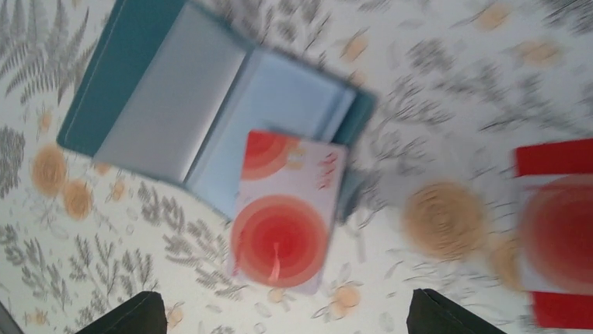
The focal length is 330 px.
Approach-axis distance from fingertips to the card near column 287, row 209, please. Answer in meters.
0.089

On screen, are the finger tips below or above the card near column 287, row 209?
below

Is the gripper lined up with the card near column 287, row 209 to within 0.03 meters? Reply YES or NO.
YES

